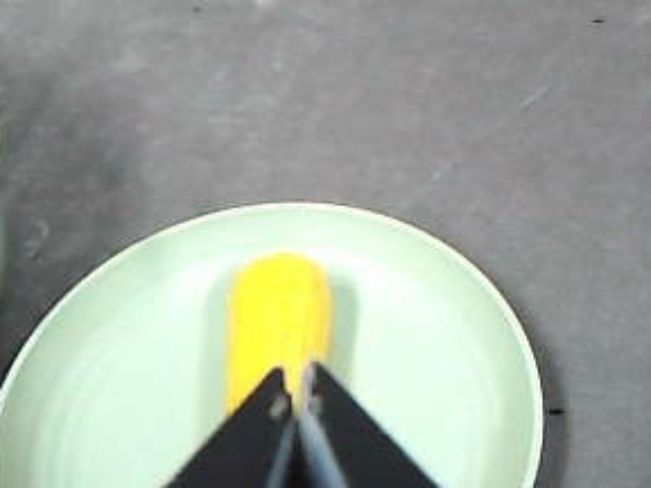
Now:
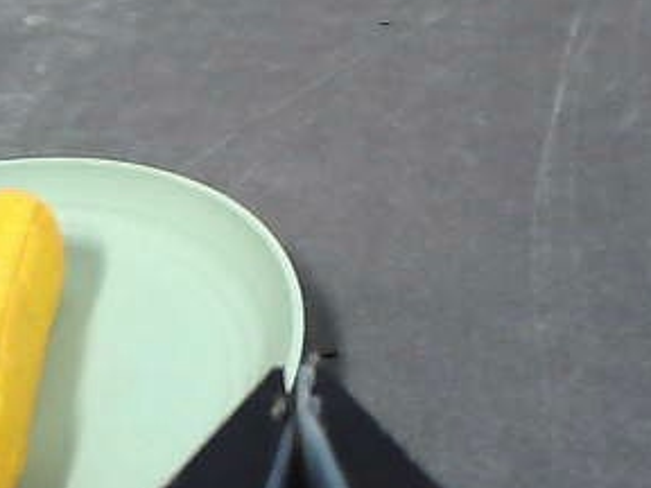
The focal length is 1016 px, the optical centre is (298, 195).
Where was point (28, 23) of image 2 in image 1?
[260, 6]
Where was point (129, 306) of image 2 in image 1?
[386, 349]
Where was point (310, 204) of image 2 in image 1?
[533, 244]
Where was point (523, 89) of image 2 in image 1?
out of view
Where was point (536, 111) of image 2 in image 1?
out of view
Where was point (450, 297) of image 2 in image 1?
out of view
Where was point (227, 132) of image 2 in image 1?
[453, 152]
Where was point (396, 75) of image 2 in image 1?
[610, 91]
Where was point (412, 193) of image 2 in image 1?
[626, 237]
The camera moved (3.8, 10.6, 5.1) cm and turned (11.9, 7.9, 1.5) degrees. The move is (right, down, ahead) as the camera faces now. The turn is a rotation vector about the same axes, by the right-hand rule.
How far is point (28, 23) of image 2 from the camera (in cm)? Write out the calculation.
Same point in image 1: (260, 6)
Lens distortion: small
Without the rotation = (260, 6) rotated by (-11.9, -7.9, -1.5) degrees = (117, 221)
Parallax in y = 221 − 23 = 198 px
Pixels from centre = 221 − 195 = 26 px
Depth = (focal length × move down − pixels from centre × move ahead) / parallax = (1016 × 10.6 − 26 × 5.1) / 198 = (10769.6 − 132.6) / 198 = 10637 / 198 = 53.7 cm
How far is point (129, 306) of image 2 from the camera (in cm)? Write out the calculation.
Same point in image 1: (386, 349)
Lens distortion: small
Without the rotation = (386, 349) rotated by (-11.9, -7.9, -1.5) degrees = (253, 574)
Parallax in y = 574 − 306 = 268 px
Pixels from centre = 574 − 195 = 379 px
Depth = (focal length × move down − pixels from centre × move ahead) / parallax = (1016 × 10.6 − 379 × 5.1) / 268 = (10769.6 − 1932.9) / 268 = 8836.7 / 268 = 33.0 cm
